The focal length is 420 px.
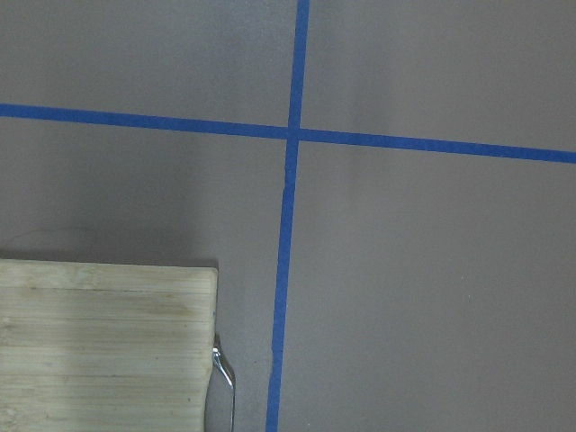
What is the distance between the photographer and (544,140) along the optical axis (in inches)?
14.57

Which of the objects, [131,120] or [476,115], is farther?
[476,115]

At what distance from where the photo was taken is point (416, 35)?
0.36 m

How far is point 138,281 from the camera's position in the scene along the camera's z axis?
32.6cm

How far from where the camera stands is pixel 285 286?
353mm

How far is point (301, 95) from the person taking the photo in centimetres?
35.2

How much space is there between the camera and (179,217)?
345 millimetres

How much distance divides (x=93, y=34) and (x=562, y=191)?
0.42m

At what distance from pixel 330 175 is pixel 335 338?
14.1 centimetres

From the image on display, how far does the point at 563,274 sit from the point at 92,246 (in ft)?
1.35

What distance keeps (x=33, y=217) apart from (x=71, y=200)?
0.03 m

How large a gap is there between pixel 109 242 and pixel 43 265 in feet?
0.16

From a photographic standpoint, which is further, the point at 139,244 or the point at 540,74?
the point at 540,74

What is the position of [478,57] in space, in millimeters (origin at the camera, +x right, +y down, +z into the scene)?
(166, -138, 364)

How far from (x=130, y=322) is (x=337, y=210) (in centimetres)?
19.1

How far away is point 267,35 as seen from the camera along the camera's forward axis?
0.35 metres

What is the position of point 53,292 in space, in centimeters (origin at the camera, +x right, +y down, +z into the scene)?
(-18.2, 6.0, 32.1)

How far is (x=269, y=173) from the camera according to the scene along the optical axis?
1.150 ft

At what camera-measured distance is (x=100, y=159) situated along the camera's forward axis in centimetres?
33.9

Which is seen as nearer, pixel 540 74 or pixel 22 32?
pixel 22 32

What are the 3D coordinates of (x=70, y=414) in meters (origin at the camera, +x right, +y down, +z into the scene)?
(-0.170, 0.155, 0.322)
